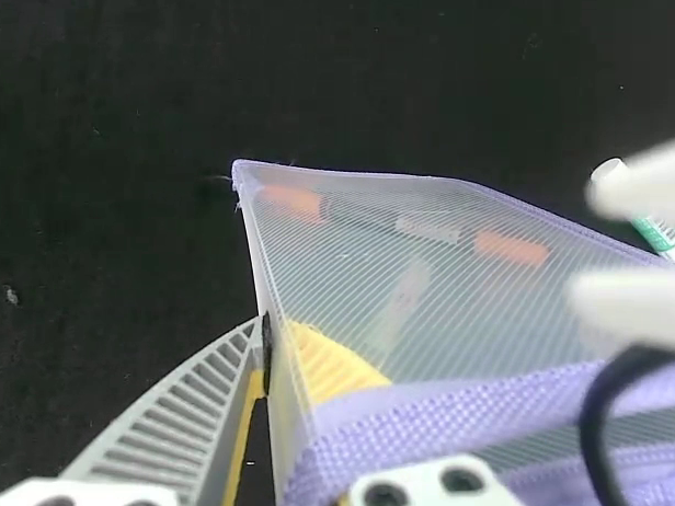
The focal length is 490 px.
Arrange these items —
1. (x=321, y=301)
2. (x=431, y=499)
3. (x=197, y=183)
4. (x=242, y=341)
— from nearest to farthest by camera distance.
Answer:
(x=431, y=499) < (x=242, y=341) < (x=321, y=301) < (x=197, y=183)

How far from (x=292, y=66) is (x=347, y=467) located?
9.74 inches

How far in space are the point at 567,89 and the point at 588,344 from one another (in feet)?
0.670

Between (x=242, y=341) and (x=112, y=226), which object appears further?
(x=112, y=226)

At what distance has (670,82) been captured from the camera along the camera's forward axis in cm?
35.7

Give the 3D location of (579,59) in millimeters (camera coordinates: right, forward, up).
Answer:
(163, 335, 130)

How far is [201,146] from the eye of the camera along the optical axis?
276mm

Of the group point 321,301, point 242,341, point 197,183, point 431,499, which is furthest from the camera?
point 197,183

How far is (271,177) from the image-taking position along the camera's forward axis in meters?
0.272

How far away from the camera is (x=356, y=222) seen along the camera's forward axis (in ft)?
0.813

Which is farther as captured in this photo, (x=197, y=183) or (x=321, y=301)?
(x=197, y=183)

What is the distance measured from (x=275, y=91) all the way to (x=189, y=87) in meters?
0.047

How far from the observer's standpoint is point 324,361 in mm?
111

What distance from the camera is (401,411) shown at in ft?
0.294

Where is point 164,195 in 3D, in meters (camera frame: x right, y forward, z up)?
(-0.095, 0.274, 0.032)

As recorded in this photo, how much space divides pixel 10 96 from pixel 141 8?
8.1cm

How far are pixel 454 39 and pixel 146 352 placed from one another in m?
0.263

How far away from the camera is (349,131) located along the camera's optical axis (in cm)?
29.7

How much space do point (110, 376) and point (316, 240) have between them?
14.2cm

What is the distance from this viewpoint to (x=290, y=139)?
288mm

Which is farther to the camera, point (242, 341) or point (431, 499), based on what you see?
point (242, 341)

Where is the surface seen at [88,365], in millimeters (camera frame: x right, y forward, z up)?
(-135, 269, -61)

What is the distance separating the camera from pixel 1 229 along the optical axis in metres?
0.253
